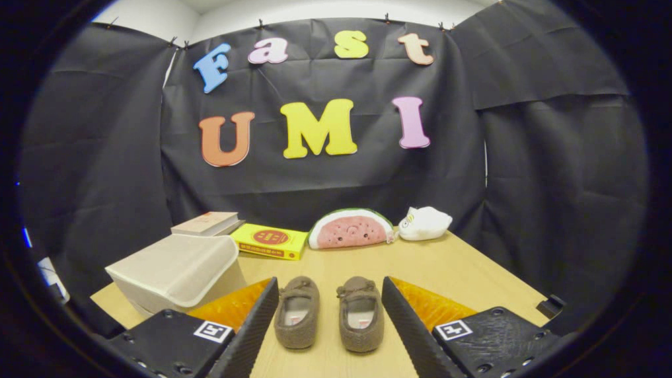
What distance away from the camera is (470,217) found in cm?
101.0

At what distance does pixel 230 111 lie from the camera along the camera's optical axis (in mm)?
994

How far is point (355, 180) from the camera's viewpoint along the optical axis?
39.80 inches

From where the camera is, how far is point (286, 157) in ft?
3.31

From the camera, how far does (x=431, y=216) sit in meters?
0.68

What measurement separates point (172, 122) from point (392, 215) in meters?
1.42

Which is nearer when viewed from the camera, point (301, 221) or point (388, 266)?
point (388, 266)

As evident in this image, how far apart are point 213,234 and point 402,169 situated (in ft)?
2.93

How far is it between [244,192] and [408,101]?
0.99m

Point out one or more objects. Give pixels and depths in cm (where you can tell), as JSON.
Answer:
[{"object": "tan book", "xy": [208, 223], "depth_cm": 69.3}, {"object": "wooden table", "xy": [476, 267], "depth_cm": 46.7}, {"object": "beige storage box", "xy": [175, 271]}, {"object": "yellow box", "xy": [270, 241], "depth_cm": 68.5}, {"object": "watermelon-slice plush", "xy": [350, 228], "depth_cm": 71.0}, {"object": "white plush", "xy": [424, 223], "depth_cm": 68.0}]

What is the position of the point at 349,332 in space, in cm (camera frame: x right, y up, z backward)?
(2.2, -25.9, -26.1)

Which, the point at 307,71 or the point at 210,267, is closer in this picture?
the point at 210,267

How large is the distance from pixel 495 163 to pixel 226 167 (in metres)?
1.40

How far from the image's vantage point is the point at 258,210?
1.02 metres

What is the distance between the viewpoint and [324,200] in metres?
1.02

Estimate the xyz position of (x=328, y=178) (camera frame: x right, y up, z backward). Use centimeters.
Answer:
(-3.5, 5.6, -101.6)

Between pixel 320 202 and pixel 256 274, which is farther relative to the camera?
pixel 320 202

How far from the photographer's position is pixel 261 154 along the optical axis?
1.01 meters
